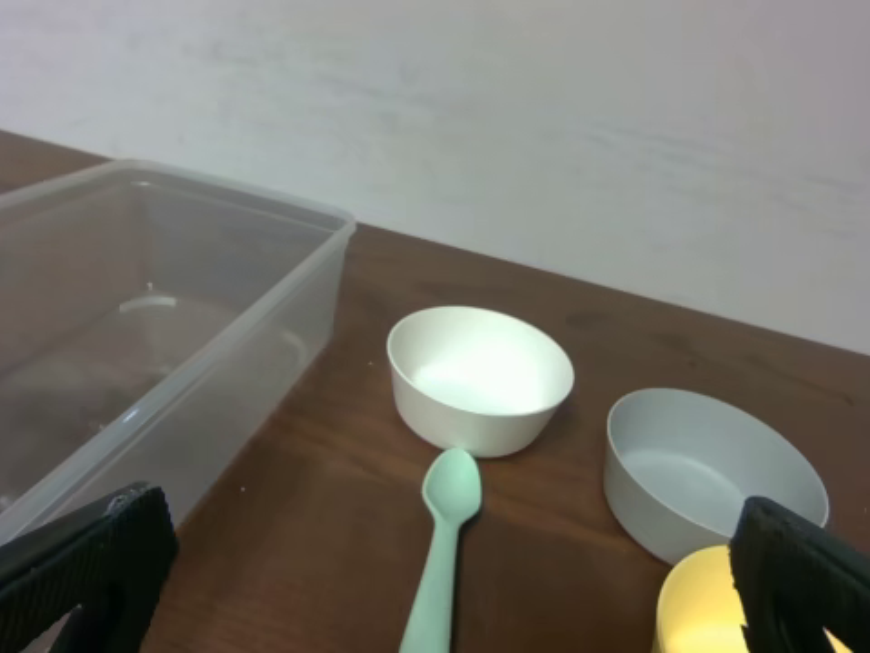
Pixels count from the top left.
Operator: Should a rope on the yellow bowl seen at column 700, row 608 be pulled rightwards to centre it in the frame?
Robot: no
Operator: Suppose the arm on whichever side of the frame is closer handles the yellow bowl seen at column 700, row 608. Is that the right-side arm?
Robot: yes
